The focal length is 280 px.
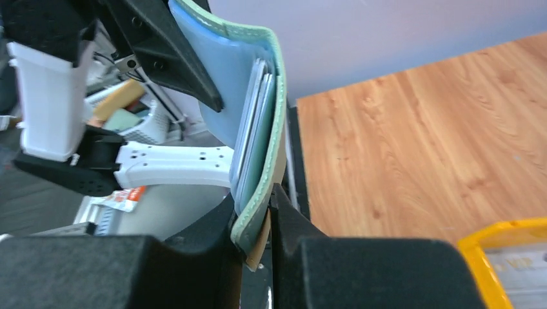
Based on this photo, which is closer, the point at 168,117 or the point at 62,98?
the point at 62,98

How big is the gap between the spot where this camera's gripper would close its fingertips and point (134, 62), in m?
0.130

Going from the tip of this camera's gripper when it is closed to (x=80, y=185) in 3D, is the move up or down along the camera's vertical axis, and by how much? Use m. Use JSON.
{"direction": "down", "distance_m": 0.027}

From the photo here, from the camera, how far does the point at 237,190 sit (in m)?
0.102

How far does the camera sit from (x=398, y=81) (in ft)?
2.097

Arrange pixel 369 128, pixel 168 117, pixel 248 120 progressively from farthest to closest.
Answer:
pixel 168 117 → pixel 369 128 → pixel 248 120

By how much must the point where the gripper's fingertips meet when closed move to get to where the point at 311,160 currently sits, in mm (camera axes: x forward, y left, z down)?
(440, -91, -3)

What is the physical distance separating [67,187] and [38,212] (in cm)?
213.8

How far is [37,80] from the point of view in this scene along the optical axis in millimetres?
276

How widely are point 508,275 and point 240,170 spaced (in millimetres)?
445

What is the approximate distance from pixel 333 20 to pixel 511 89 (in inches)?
14.81

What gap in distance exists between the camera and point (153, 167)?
41.4cm

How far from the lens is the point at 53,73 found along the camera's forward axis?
10.66 inches

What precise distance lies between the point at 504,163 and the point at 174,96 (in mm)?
716

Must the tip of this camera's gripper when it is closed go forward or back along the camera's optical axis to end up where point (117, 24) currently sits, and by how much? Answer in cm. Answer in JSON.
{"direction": "forward", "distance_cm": 3.0}

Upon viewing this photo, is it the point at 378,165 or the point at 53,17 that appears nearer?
the point at 53,17

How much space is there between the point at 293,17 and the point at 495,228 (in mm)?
510

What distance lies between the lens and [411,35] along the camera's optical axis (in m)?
0.621

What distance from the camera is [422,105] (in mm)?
578

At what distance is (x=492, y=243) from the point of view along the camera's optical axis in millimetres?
375

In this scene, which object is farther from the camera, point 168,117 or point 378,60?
point 168,117

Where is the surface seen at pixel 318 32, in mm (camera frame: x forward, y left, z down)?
(613, -106, -267)

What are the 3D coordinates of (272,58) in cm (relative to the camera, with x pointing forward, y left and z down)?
(10.6, -0.1, -3.6)

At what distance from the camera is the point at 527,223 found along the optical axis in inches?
13.22

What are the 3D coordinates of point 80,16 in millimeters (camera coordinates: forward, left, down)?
(223, 154, -111)

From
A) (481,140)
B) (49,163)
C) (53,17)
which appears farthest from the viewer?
(481,140)

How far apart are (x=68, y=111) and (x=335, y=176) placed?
17.24 inches
